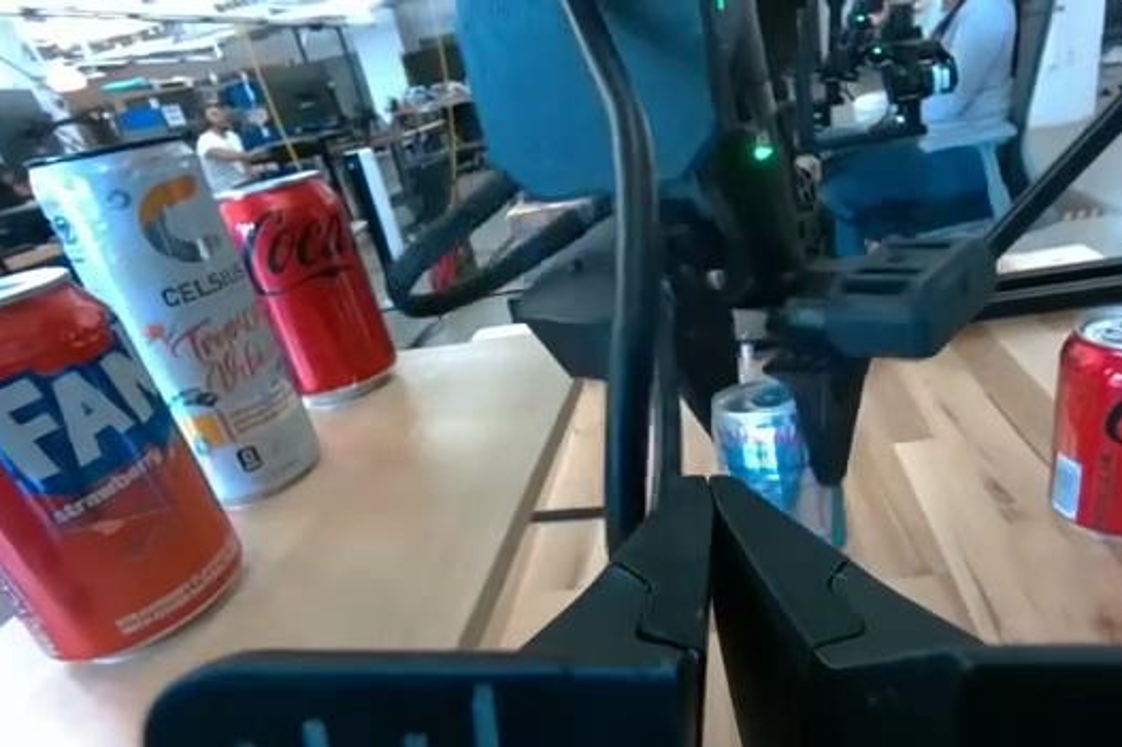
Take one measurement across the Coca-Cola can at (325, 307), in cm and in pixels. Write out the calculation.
Physical span ~ 12.3 cm
Opposite edges: (271, 182), (362, 393)
Span in pixels = sqrt((362 - 271)**2 + (393 - 182)**2) = 230 px
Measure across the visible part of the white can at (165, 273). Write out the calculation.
Physical span ~ 15.4 cm
Opposite edges: (102, 150), (278, 490)
Span in pixels = sqrt((278 - 102)**2 + (490 - 150)**2) = 383 px
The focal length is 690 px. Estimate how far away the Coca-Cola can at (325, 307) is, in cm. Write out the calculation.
Depth = focal length * physical span / span in pixels = 690 * 12.3 / 230 = 36.9 cm
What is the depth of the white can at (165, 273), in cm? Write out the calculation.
Depth = focal length * physical span / span in pixels = 690 * 15.4 / 383 = 27.7 cm
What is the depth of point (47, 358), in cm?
19.8
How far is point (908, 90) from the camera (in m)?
1.68
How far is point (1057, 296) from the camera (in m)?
0.68
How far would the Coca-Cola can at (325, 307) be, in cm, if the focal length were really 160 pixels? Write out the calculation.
Depth = focal length * physical span / span in pixels = 160 * 12.3 / 230 = 8.6 cm
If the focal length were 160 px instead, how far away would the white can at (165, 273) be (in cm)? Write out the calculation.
Depth = focal length * physical span / span in pixels = 160 * 15.4 / 383 = 6.4 cm
